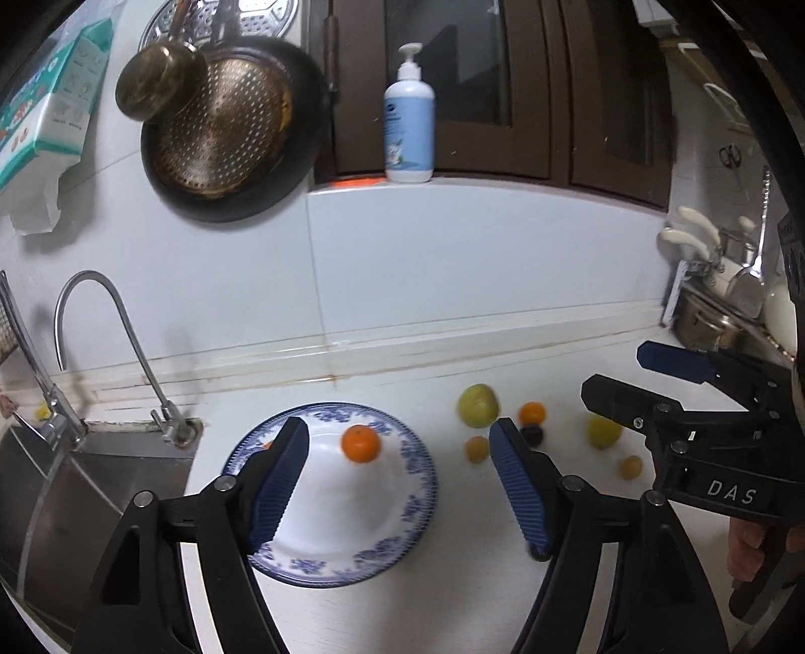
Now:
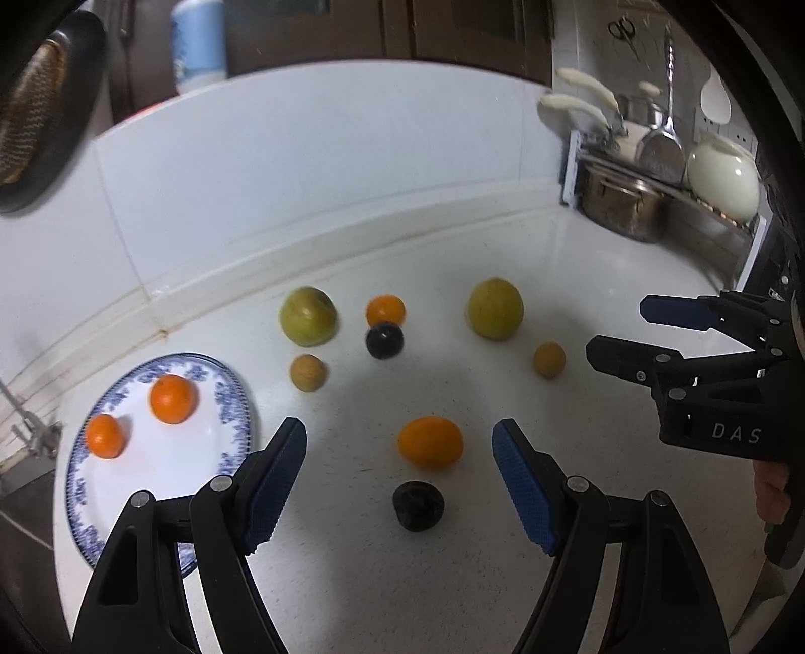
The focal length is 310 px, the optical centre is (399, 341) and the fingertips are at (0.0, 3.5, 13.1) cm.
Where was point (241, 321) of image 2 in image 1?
[410, 390]
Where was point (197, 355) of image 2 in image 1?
[380, 412]
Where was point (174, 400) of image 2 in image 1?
[366, 446]
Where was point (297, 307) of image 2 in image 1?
[475, 399]
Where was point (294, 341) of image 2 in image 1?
[464, 422]
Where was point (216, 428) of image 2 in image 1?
[400, 475]
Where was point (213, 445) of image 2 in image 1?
[397, 487]
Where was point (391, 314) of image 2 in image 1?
[537, 418]
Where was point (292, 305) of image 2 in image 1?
[471, 396]
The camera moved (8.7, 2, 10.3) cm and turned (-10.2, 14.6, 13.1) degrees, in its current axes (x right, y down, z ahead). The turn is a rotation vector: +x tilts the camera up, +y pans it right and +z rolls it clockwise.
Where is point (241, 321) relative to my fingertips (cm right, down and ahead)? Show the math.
Match in image 1: (410, 390)
Lens distortion: too large to triangulate
Estimated depth ~ 29.6 cm
Right of the camera ~ -16.6 cm
Down from the camera ~ -2.2 cm
Offset = (right, down, depth) - fingertips = (-16.6, -2.2, 29.6) - (0.0, 3.5, 13.1) = (-16.6, -5.7, 16.5) cm
Would closing now pinch that exact spot? no
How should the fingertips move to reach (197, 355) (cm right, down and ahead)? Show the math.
Match in image 1: (380, 412)
Lens distortion: too large to triangulate
Estimated depth ~ 24.0 cm
Right of the camera ~ -18.4 cm
Down from the camera ~ 1.2 cm
Offset = (right, down, depth) - fingertips = (-18.4, 1.2, 24.0) - (0.0, 3.5, 13.1) = (-18.4, -2.3, 10.9) cm
Would closing now pinch that exact spot? no
